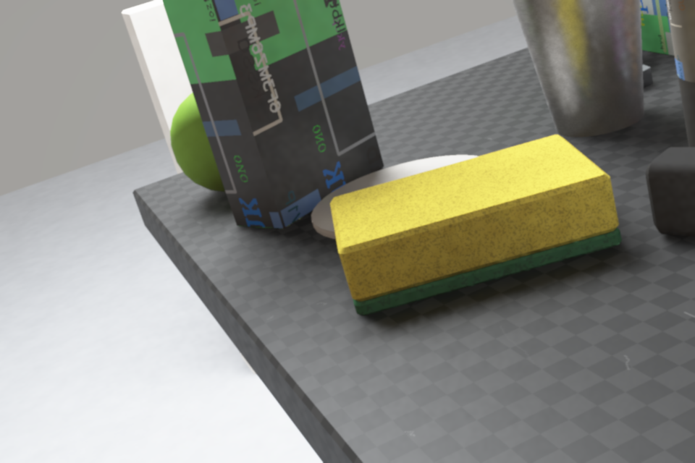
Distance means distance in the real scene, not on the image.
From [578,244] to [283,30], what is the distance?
21.0 centimetres

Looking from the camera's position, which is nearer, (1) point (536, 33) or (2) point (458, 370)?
(2) point (458, 370)

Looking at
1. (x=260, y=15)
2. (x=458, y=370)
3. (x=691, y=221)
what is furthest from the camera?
(x=260, y=15)

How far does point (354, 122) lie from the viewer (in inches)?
21.56

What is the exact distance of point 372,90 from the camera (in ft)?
14.91

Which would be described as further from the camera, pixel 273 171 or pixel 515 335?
pixel 273 171

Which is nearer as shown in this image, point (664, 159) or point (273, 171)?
point (664, 159)

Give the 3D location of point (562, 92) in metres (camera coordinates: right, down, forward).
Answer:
(0.116, -0.074, 0.513)

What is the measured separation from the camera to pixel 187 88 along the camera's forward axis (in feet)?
6.26

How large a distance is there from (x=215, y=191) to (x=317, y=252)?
17.5 cm

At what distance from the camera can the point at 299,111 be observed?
20.31 inches

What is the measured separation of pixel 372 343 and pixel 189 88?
161.6cm

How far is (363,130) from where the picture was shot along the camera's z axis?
553 millimetres

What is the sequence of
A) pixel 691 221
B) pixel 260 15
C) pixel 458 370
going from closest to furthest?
pixel 458 370
pixel 691 221
pixel 260 15

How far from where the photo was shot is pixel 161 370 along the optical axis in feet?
7.42

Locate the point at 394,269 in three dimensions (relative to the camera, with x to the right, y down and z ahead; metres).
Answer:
(0.019, 0.015, 0.377)

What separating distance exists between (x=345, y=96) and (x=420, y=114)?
5.18 inches

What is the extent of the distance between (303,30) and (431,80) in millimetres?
3949

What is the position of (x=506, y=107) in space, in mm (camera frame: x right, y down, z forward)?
(103, -81, 619)

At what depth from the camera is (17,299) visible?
305.1 cm

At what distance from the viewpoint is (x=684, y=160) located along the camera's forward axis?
359mm

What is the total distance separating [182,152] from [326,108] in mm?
103

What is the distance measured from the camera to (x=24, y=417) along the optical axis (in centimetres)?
222.6
